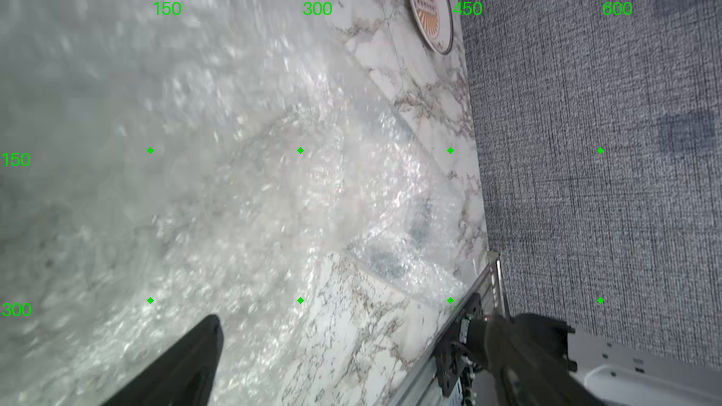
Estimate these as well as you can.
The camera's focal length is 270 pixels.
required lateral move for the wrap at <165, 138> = Left.
